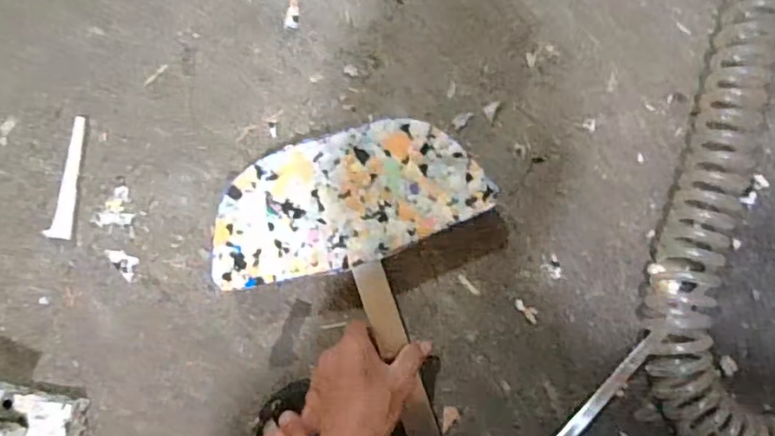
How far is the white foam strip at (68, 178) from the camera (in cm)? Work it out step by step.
Endpoints: (85, 117), (52, 239)
Physical span ≈ 13.1 cm
Apparent span = √((85 − 52)² + (239 − 117)²) = 126 px
Focal length ≈ 600 px
Distance from the camera = focal length × physical span / apparent span = 600 × 13.1 / 126 = 62.4 cm
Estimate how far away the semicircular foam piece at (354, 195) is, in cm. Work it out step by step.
Endpoints: (211, 265), (496, 187)
Physical span ≈ 27.5 cm
Apparent span = √((496 − 211)² + (265 − 187)²) = 295 px
Distance from the camera = focal length × physical span / apparent span = 600 × 27.5 / 295 = 55.9 cm
